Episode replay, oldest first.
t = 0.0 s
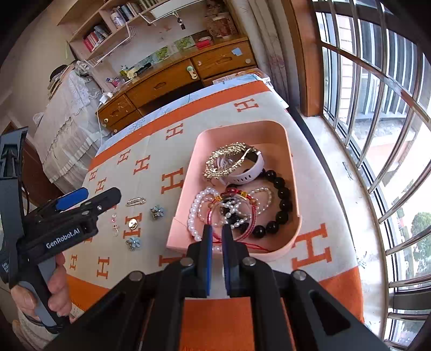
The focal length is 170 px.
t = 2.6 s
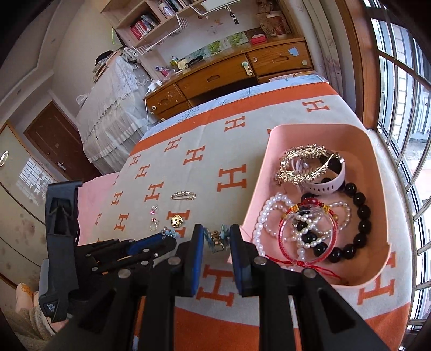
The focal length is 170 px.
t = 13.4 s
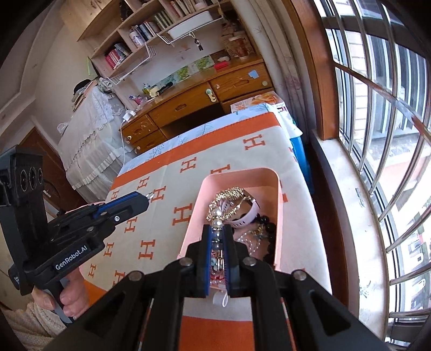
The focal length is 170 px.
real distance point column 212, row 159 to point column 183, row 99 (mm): 732
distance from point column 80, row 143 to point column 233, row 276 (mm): 1952
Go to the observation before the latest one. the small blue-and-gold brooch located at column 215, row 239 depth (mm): 123
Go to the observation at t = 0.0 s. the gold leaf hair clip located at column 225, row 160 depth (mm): 237
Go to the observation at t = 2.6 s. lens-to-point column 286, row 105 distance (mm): 289
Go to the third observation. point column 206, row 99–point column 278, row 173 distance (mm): 814
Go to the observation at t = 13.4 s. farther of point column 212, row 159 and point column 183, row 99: point column 183, row 99
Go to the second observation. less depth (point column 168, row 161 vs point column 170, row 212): point column 170, row 212
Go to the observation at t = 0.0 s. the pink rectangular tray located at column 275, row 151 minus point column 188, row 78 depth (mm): -581
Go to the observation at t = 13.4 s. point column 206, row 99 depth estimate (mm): 896
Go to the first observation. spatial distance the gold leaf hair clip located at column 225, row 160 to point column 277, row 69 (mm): 844
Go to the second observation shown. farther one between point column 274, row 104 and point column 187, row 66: point column 187, row 66
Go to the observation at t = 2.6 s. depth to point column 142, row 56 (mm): 965
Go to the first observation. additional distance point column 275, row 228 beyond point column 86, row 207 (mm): 51
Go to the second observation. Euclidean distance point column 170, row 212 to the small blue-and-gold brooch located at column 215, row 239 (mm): 159
